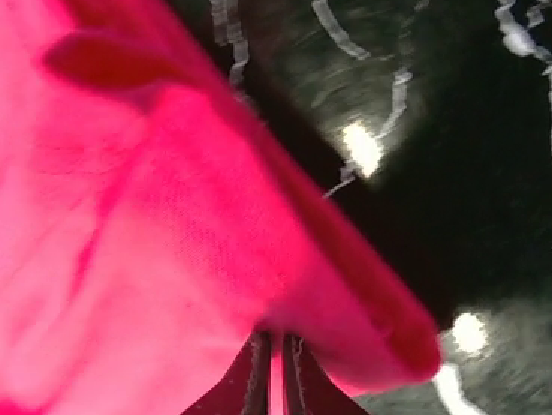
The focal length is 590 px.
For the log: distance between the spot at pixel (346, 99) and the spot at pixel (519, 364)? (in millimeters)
71 mm.
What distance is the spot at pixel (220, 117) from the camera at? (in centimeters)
12.1 cm.
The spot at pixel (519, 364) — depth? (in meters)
0.128 m.
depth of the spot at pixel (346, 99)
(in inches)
4.6 in.
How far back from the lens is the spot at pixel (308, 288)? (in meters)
0.129 m.
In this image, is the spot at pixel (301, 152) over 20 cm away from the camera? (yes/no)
No.
